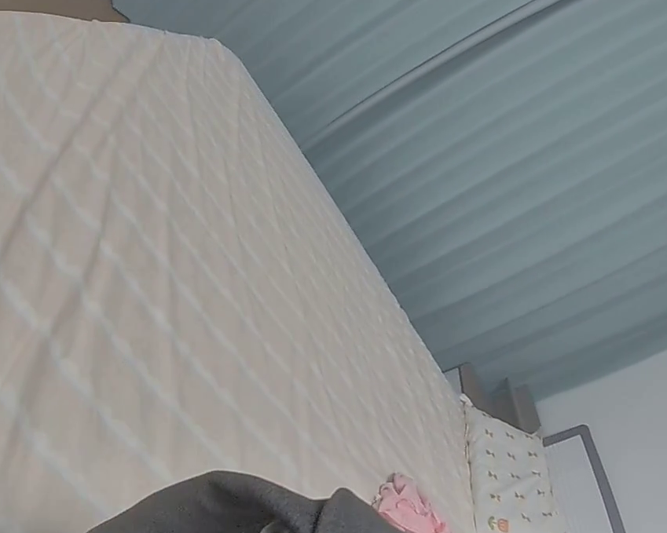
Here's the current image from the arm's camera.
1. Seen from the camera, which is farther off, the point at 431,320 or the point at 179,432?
point at 431,320
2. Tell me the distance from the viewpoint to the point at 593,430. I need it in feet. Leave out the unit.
5.0
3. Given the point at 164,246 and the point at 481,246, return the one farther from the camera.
point at 481,246
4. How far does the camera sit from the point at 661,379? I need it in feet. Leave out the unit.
5.0
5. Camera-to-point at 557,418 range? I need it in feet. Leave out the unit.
5.6
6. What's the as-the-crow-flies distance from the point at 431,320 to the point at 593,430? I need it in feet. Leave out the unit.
2.9
